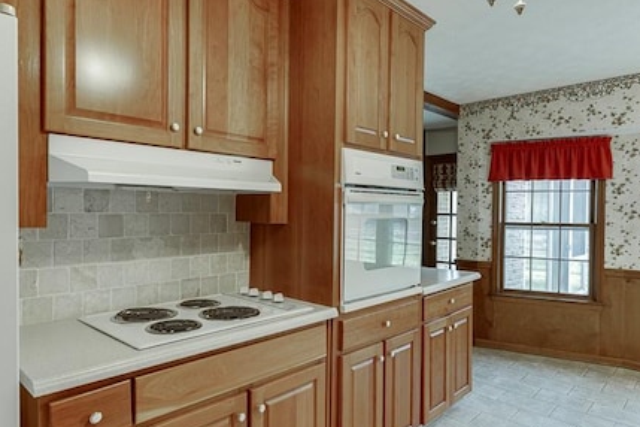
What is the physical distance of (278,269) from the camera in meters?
2.22

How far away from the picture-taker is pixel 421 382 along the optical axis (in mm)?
2528

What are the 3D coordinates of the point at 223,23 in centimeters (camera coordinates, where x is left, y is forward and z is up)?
(42, 188, 83)

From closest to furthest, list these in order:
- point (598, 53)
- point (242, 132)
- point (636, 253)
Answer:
point (242, 132), point (598, 53), point (636, 253)

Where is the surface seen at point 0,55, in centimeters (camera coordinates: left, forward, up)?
(78, 106, 38)

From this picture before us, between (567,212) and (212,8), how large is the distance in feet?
12.1

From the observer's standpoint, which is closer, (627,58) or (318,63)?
(318,63)

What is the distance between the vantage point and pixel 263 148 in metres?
2.05

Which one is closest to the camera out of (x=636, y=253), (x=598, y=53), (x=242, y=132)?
(x=242, y=132)

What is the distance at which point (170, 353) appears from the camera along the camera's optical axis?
4.46ft

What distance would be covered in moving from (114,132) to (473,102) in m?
3.83

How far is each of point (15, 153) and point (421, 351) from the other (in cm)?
220

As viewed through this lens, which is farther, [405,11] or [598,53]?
[598,53]

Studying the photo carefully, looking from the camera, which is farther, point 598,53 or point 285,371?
point 598,53

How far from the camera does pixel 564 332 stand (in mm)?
3972

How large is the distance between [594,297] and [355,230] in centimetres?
306

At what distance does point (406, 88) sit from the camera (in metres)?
2.44

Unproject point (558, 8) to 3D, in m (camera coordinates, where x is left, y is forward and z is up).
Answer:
(-1.35, 2.40, 1.15)

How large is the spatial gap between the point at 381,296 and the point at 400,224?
41 centimetres

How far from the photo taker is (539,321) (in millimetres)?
4093

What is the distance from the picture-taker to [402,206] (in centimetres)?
234

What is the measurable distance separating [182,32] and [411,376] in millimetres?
2108

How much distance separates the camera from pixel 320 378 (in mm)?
1892
